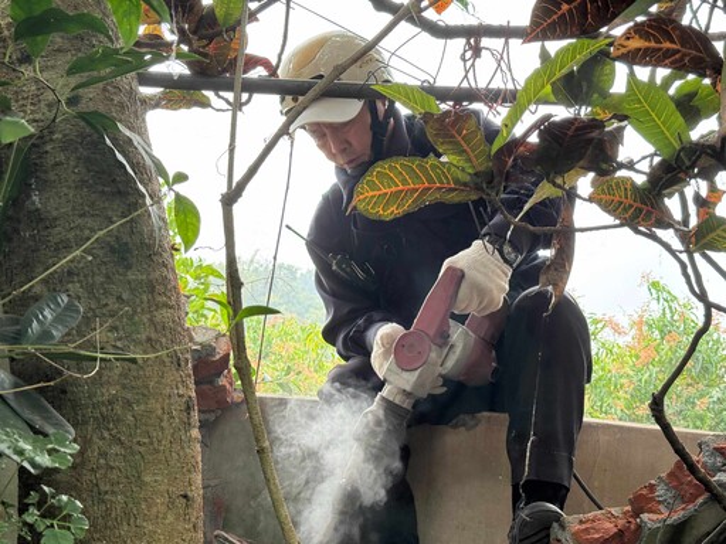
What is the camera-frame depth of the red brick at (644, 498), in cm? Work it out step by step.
Edge pixels: (650, 481), (650, 513)
Physical size across the line of sight ≈ 4.8 cm
Size in the image = 513 − 481 = 32 px
Focal length ≈ 980 px
Distance from the camera = focal length × physical size ÷ size in the image = 980 × 4.8 ÷ 32 = 147.0 cm
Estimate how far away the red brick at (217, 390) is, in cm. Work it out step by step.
Edge pixels: (224, 370), (224, 408)
Physical size across the line of sight ≈ 11.1 cm
Size in the image = 408 − 370 = 38 px
Distance from the camera = focal length × physical size ÷ size in the image = 980 × 11.1 ÷ 38 = 286.3 cm
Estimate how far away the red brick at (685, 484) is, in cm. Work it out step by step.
Edge pixels: (673, 464), (701, 496)
Physical size across the line of sight ≈ 6.3 cm
Size in the image = √((701 − 673)² + (496 − 464)²) = 43 px
Distance from the camera = focal length × physical size ÷ size in the image = 980 × 6.3 ÷ 43 = 143.6 cm
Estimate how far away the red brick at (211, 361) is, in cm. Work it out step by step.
Edge pixels: (194, 379), (230, 345)
Physical size across the line of sight ≈ 13.9 cm
Size in the image = √((230 − 194)² + (379 − 345)²) = 50 px
Distance from the camera = focal length × physical size ÷ size in the image = 980 × 13.9 ÷ 50 = 272.4 cm
